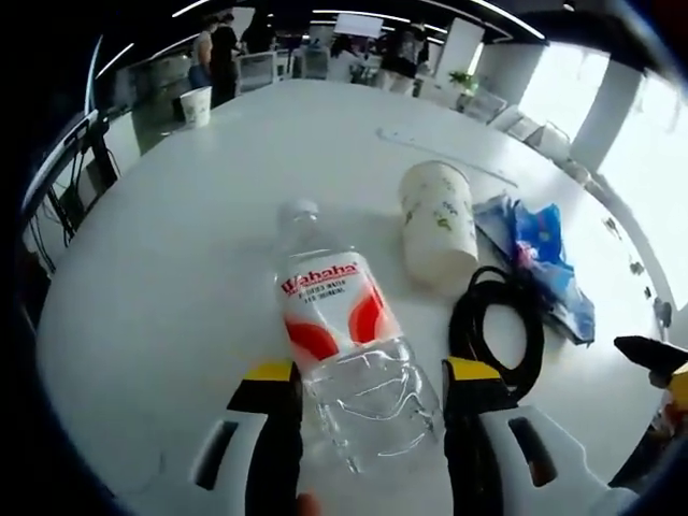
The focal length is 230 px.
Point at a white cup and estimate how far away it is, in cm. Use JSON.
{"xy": [441, 246], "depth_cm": 14.1}
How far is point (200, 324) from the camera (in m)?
0.125
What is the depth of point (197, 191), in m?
0.200
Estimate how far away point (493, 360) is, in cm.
13.7
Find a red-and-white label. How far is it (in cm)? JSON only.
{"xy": [335, 311], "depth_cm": 9.6}
